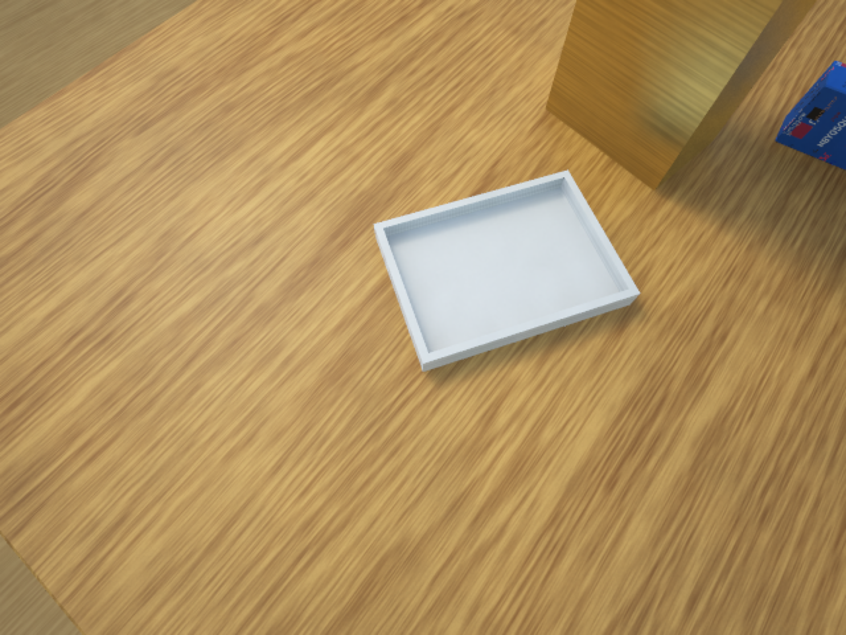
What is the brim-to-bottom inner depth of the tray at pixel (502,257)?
0.009 meters
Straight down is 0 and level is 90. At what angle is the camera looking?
24 degrees
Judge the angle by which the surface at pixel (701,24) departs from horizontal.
90 degrees
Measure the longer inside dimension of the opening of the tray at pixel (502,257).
0.111 meters
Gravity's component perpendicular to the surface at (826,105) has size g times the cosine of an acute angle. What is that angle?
90 degrees
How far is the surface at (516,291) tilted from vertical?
90 degrees
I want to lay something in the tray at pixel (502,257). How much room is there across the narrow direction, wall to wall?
0.078 meters
